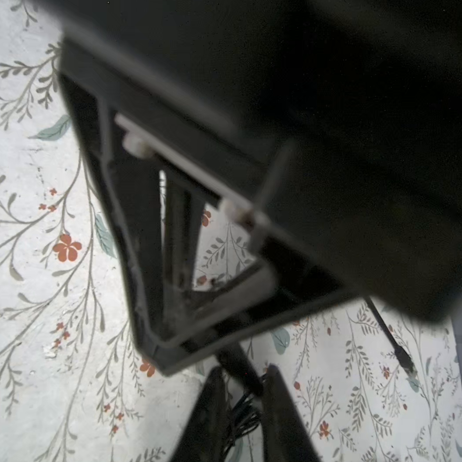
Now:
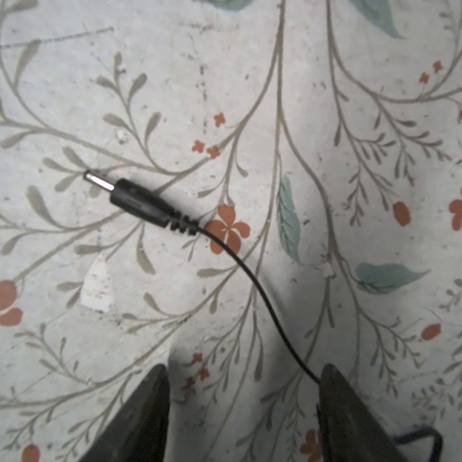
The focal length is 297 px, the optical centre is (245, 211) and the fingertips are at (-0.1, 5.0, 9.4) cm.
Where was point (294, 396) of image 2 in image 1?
[129, 335]
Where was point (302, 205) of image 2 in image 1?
[110, 227]
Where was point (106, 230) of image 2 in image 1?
out of view
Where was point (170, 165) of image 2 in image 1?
[26, 219]
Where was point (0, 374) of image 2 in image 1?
out of view
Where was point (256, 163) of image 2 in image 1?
[79, 210]
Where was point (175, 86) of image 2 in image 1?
[24, 178]
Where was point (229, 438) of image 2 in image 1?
[90, 373]
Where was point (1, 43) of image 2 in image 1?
out of view
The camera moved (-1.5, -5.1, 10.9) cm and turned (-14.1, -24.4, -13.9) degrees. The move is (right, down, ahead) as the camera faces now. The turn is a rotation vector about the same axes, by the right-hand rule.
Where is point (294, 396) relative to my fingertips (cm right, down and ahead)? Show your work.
In image 1: (129, 335)
Lens distortion: small
With the camera's turn undone = (129, 335) rotated by (14.1, 24.4, 13.9) degrees = (249, 237)
Parallax in y = 237 - 396 = -159 px
Pixels from centre = 237 - 211 = 26 px
Depth = (focal length · move down - pixels from centre · move ahead) / parallax = (297 · (-5.1) - 26 · 10.9) / (-159) = (-1514.7 - 283.4) / (-159) = -1798.1 / (-159) = 11.3 cm
Right of the camera ≈ 1.9 cm
Down from the camera ≈ 6.6 cm
From the fingertips = (right, down, depth) - fingertips = (1.9, 6.6, 11.3) - (-0.1, 5.0, 9.4) = (2.0, 1.6, 1.9) cm
Between the fingers? no
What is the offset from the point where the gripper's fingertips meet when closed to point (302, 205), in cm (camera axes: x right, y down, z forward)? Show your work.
In image 1: (110, 227)
Lens distortion: small
With the camera's turn undone = (110, 227) rotated by (14.1, 24.4, 13.9) degrees = (251, 138)
Parallax in y = 138 - 205 = -67 px
Pixels from centre = 138 - 211 = -73 px
Depth = (focal length · move down - pixels from centre · move ahead) / parallax = (297 · (-5.1) - (-73) · 10.9) / (-67) = (-1514.7 - (-795.7)) / (-67) = -719 / (-67) = 10.7 cm
Right of the camera = (x - centre x) · depth / focal length = (302 - 245) · 10.7 / 297 = 2.1 cm
Down from the camera = (y - centre y) · depth / focal length = (205 - 211) · 10.7 / 297 = -0.2 cm
From the fingertips = (right, down, depth) - fingertips = (2.1, -0.2, 10.7) - (-0.1, 5.0, 9.4) = (2.2, -5.2, 1.3) cm
Between the fingers? no
